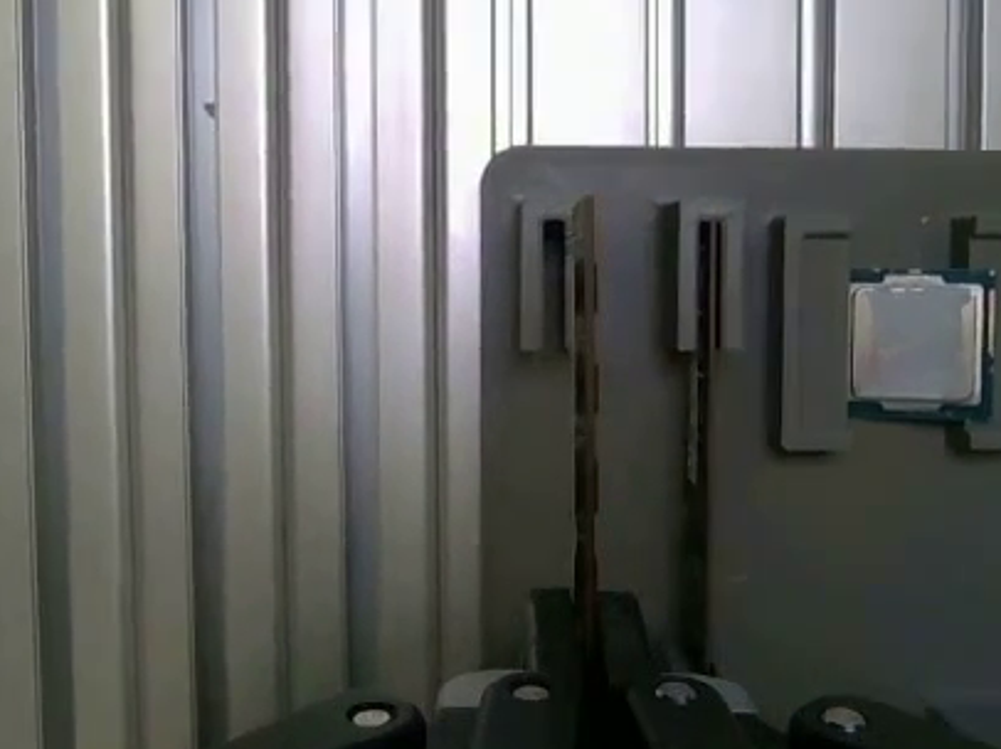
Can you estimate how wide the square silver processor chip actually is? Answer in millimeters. 32 millimeters
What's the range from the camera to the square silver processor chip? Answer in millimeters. 236 millimeters
